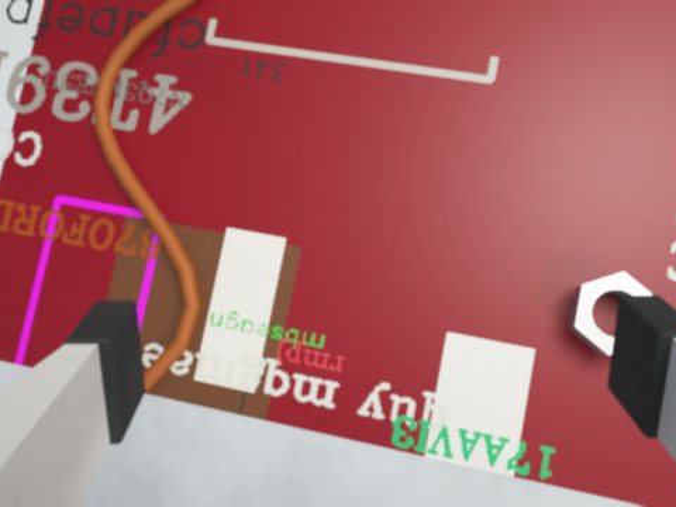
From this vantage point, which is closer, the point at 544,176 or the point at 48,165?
the point at 544,176

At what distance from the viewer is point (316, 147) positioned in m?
0.28

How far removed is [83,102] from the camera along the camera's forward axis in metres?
0.30

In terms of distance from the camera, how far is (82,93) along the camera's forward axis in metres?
0.30

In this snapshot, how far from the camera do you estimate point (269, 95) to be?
11.30 inches

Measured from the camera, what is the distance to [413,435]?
0.26 meters

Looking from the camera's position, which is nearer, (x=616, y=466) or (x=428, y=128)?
(x=616, y=466)

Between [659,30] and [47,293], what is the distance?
0.860 ft

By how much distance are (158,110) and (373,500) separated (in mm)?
177

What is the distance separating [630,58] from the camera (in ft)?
0.89

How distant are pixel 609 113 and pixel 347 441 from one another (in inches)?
6.24

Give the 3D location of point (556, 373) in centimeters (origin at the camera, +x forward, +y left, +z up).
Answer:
(26.0, -8.0, -4.4)

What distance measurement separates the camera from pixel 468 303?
26.7 centimetres

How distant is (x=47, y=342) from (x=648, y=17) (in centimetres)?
26.8

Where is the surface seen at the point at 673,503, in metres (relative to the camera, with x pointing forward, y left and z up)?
(0.250, -0.117, -0.087)

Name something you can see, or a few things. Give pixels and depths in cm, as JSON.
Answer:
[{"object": "nut", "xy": [583, 304], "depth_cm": 24.9}]

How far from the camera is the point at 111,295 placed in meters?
0.28
